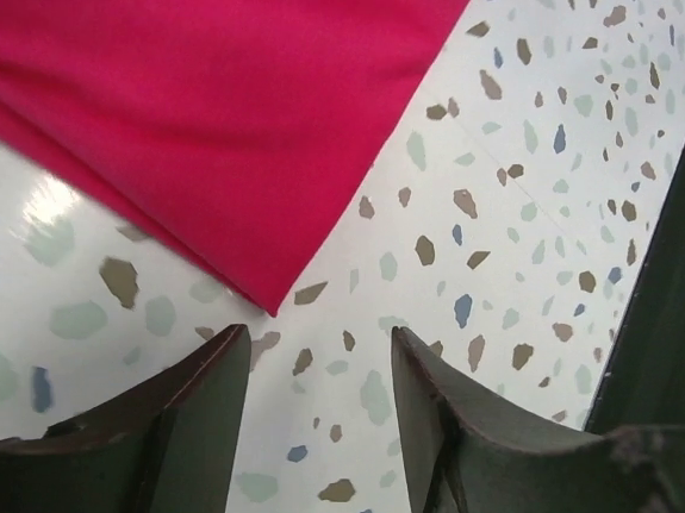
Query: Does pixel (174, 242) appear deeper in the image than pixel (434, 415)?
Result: Yes
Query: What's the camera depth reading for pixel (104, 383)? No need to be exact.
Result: Depth: 7 in.
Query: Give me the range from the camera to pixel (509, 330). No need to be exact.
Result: Depth: 11 in.
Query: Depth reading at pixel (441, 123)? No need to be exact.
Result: Roughly 10 in.
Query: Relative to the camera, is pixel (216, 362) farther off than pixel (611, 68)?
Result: No
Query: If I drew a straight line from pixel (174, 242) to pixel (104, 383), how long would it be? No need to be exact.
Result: It's about 2 in.
